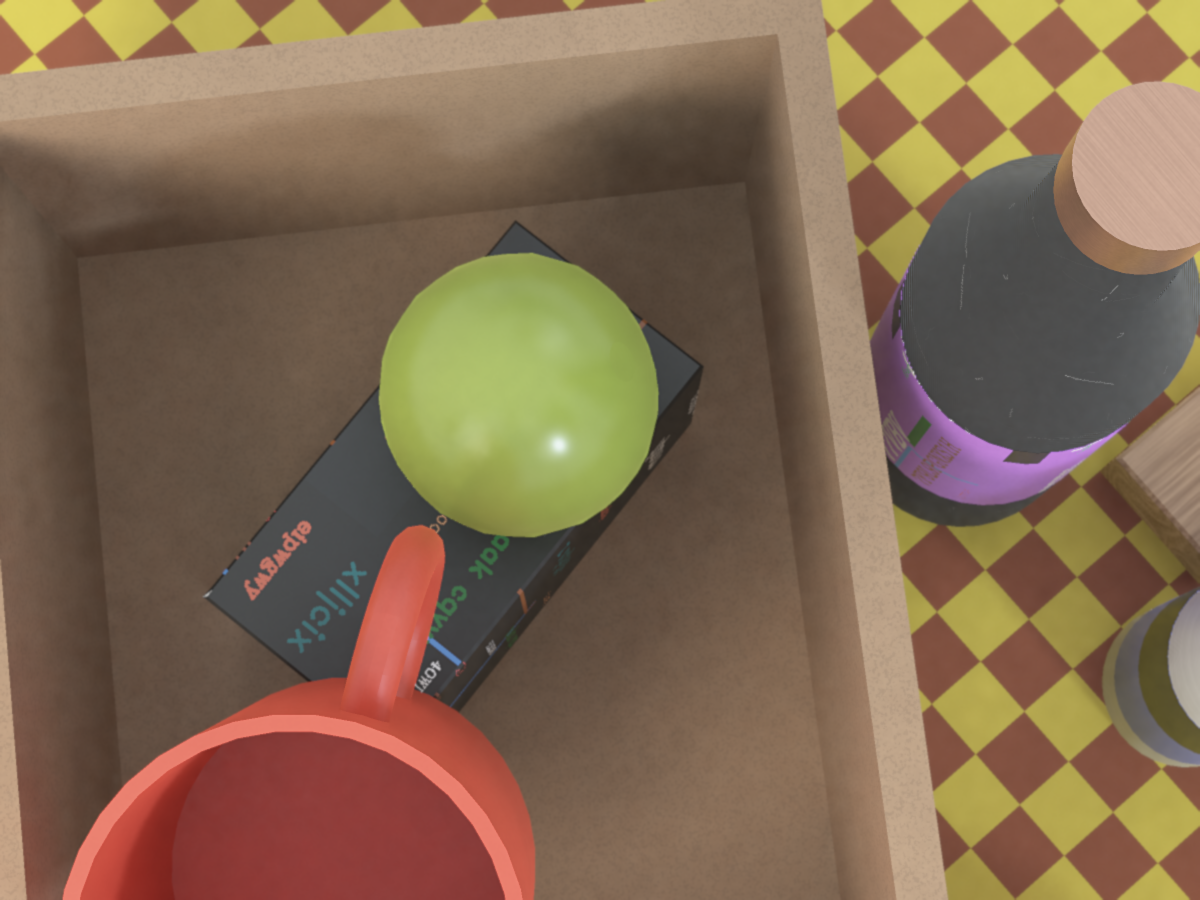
I'd like the distance from the camera to the bottle seen at column 1043, row 311. -> 0.470 metres
I'd like the distance from the camera to the spot at pixel column 1157, row 117. -> 0.420 metres
I'd like the distance from the camera to the spot at pixel column 146, row 607. -> 0.633 metres
I'd like the distance from the camera to the mug seen at column 327, row 786. -> 0.549 metres
